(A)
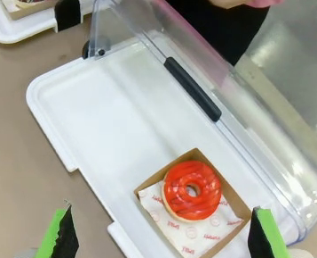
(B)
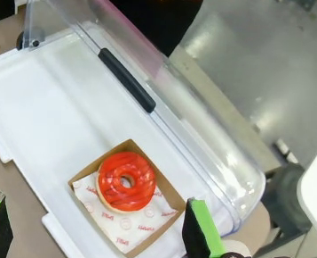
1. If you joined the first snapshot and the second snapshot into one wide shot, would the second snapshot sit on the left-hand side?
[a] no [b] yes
[a] no
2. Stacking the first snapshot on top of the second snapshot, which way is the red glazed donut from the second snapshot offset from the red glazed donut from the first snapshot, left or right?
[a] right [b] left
[b] left
